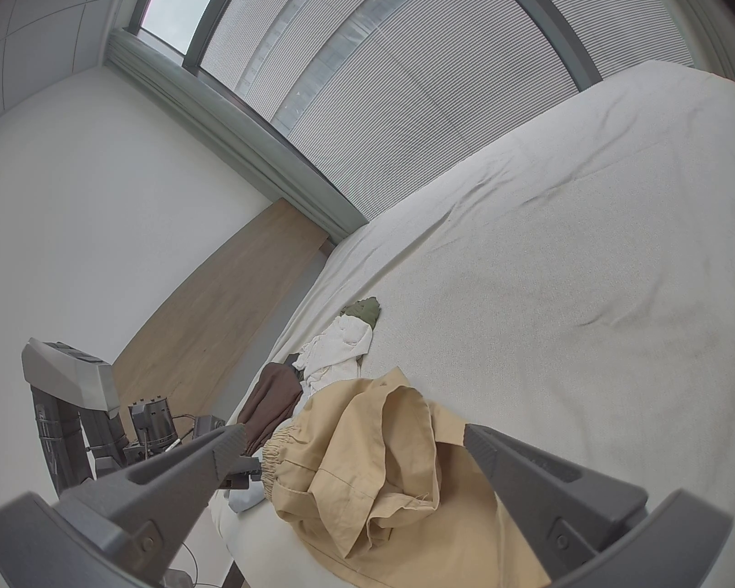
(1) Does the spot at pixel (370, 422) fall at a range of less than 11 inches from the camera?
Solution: yes
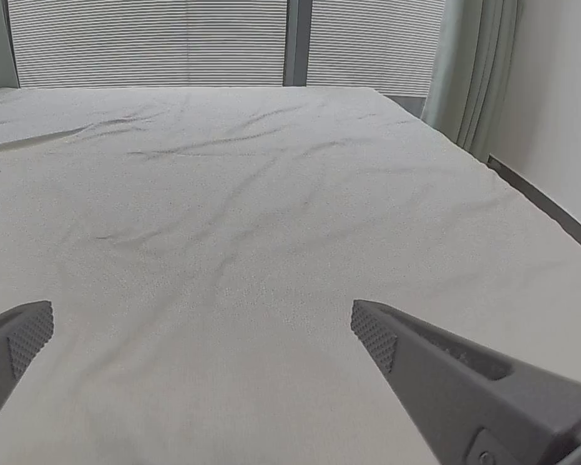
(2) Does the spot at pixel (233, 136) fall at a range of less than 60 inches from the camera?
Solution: yes
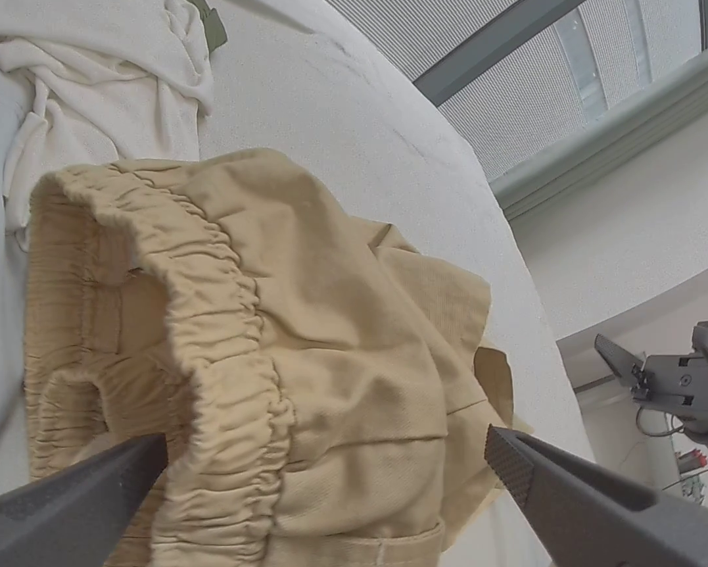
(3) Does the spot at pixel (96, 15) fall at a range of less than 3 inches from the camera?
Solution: no
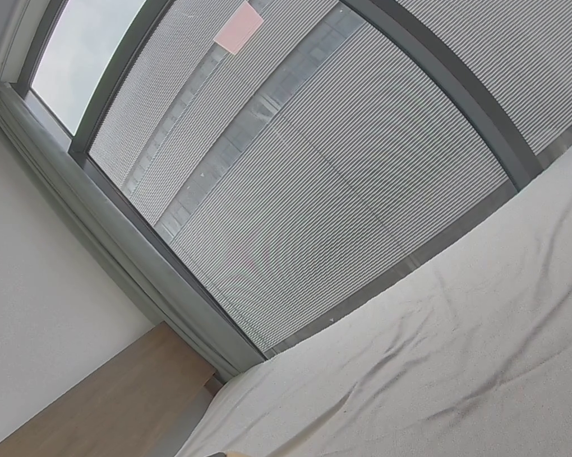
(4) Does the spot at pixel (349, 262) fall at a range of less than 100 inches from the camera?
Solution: yes
